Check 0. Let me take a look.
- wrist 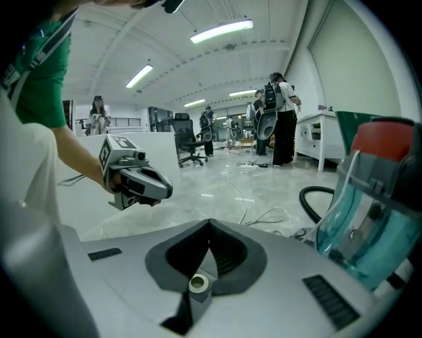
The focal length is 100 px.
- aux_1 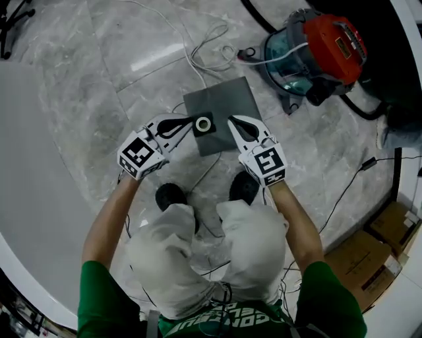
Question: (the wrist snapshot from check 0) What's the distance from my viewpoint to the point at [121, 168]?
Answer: approximately 15.0cm

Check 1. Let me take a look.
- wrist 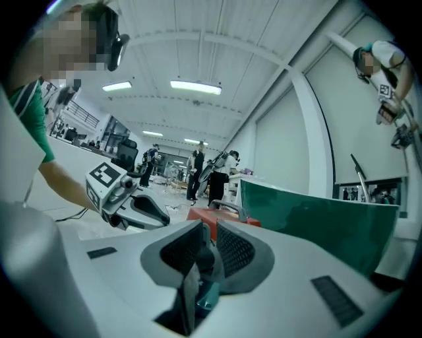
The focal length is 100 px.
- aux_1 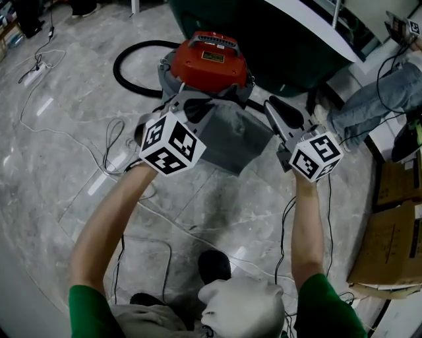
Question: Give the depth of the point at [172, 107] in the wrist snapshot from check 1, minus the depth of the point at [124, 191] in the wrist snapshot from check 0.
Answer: 293.1cm

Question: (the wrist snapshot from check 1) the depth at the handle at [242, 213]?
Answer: approximately 26.2cm

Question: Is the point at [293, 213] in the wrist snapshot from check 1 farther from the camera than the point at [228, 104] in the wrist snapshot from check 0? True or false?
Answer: false

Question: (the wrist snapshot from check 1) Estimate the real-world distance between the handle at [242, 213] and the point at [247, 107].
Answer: approximately 323.8cm

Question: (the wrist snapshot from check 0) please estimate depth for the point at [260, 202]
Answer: approximately 59.3cm

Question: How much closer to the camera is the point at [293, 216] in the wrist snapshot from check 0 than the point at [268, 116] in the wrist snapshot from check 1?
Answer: 167.7cm

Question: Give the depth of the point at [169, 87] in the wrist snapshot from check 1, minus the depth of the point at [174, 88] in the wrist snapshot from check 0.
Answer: -110.4cm

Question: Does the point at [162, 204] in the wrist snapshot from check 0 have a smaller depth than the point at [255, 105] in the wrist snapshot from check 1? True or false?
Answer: true

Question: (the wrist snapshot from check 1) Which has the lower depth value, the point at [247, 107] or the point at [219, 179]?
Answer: the point at [219, 179]

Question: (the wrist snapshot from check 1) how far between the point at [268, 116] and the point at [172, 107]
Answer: approximately 312.9cm

